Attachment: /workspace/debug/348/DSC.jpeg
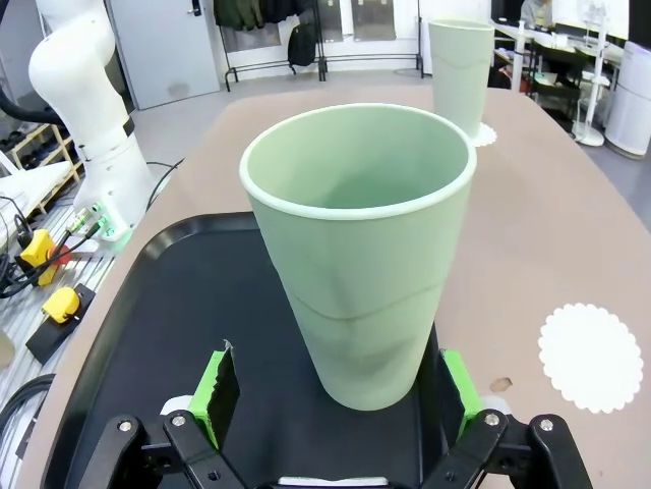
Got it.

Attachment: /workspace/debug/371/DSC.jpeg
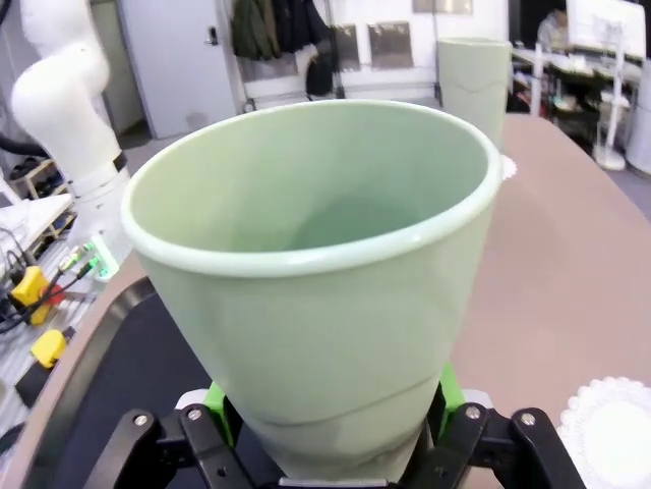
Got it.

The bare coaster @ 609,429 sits 16.0 centimetres from the camera.
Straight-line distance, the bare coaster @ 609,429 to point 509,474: 14.5 centimetres.
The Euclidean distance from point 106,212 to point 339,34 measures 347.2 centimetres.
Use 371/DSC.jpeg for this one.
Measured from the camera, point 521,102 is 238.7 centimetres away.
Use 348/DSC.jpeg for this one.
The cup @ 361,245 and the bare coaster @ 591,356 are 22.9 centimetres apart.
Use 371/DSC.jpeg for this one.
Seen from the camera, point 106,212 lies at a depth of 52.8 centimetres.
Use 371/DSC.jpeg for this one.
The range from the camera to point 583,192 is 36.2 centimetres.
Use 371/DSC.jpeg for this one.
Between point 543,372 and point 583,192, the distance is 27.0 centimetres.
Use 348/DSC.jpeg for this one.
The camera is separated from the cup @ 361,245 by 10.8 centimetres.
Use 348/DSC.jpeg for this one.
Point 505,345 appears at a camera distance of 23.9 centimetres.
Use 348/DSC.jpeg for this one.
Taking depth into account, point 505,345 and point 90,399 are 31.3 centimetres apart.
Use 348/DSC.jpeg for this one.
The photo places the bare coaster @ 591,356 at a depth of 21.9 centimetres.
